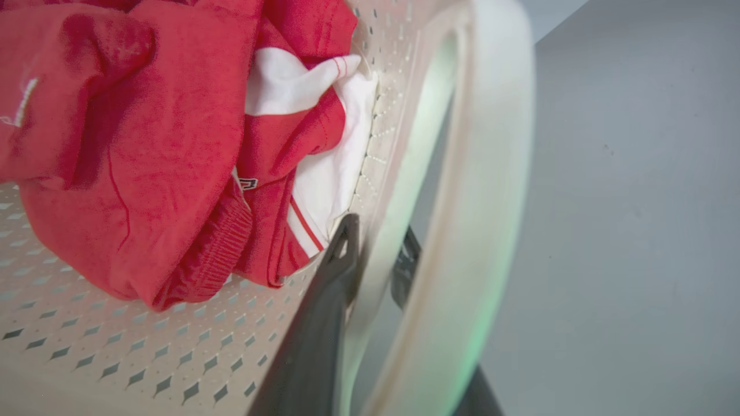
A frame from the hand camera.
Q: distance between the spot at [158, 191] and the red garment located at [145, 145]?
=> Roughly 0.03 m in a straight line.
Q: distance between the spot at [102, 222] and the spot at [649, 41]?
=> Roughly 0.64 m in a straight line.
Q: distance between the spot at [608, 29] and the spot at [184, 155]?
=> Roughly 0.53 m in a straight line.
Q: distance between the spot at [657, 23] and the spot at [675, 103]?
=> Roughly 0.12 m in a straight line.
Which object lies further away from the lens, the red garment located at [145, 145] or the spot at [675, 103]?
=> the spot at [675, 103]
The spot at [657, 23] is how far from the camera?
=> Roughly 0.38 m from the viewpoint.
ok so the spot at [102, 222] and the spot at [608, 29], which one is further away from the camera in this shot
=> I'd go with the spot at [608, 29].
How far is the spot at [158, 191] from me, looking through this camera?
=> It's roughly 0.17 m from the lens.
